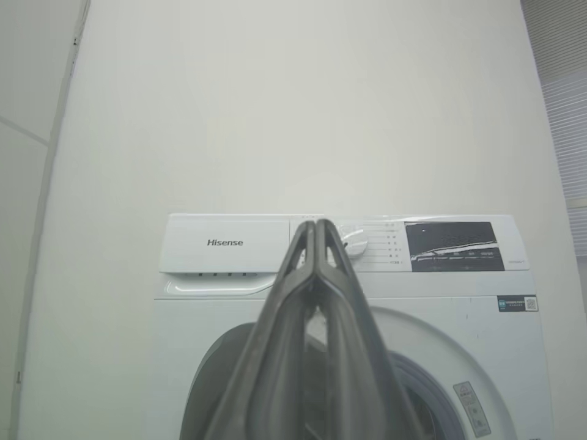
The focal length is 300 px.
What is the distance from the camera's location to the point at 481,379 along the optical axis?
439mm

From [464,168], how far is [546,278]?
519 millimetres

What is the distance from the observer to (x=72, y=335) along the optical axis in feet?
3.318

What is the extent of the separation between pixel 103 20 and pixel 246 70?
2.062 feet

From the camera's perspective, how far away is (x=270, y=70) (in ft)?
3.915

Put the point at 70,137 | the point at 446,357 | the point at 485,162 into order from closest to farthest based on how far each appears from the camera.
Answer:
the point at 446,357 < the point at 485,162 < the point at 70,137

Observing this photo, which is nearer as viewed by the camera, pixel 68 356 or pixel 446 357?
pixel 446 357

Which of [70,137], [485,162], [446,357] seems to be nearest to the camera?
[446,357]

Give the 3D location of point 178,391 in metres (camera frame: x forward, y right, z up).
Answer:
(0.440, -0.163, -0.243)

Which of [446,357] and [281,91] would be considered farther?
[281,91]

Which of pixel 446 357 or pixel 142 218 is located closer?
pixel 446 357

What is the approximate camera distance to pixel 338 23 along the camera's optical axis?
1152 millimetres

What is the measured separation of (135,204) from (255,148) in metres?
0.462

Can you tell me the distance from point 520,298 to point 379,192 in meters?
0.617

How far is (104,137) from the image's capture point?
1.140 metres

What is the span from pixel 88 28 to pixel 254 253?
52.33 inches

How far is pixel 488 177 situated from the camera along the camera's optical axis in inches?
36.24

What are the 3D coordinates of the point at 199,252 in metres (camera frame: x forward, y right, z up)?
(0.479, -0.145, -0.050)

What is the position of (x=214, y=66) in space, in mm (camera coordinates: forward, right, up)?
(1199, -312, 610)

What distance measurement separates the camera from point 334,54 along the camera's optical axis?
1187 millimetres

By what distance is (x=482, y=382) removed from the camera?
439 mm

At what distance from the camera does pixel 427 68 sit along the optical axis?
40.69 inches

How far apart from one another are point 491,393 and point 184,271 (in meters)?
0.506
